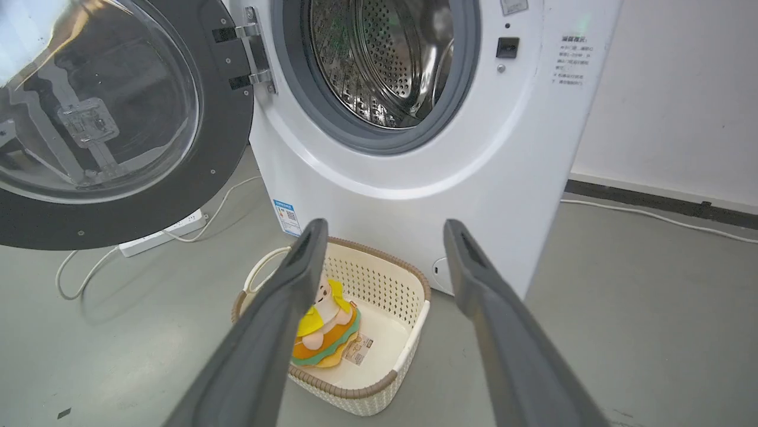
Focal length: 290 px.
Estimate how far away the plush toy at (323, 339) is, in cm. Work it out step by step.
Actual size ≈ 12.5 cm
Opposite edges: (311, 365), (343, 297)
Size in pixels = √((343 − 311)² + (365 − 297)²) = 75 px
Depth = focal length × actual size / size in pixels = 290 × 12.5 / 75 = 48.3 cm
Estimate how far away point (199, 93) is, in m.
0.419
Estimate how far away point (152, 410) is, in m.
0.493
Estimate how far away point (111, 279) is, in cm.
77.2
